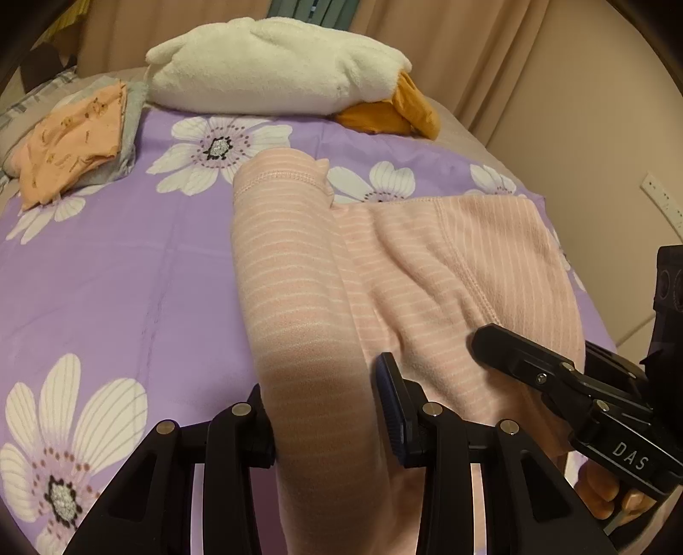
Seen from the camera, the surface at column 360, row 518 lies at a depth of 2.5 inches.
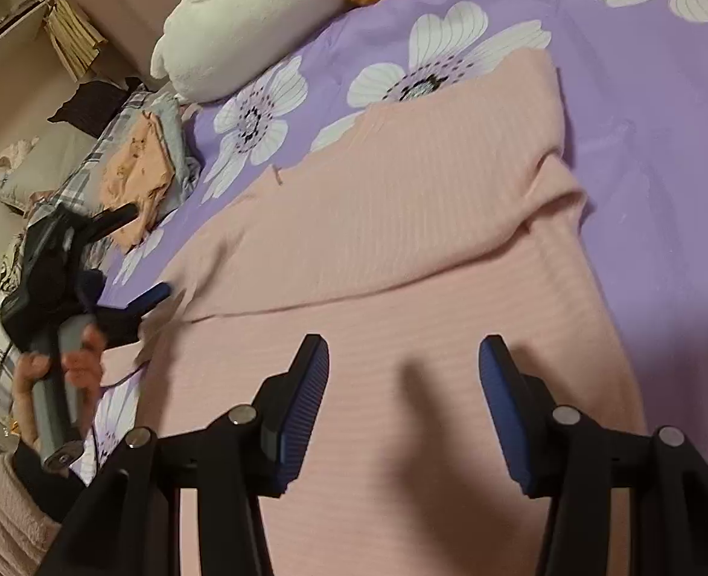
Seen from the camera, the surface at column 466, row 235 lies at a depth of 6.6 inches.
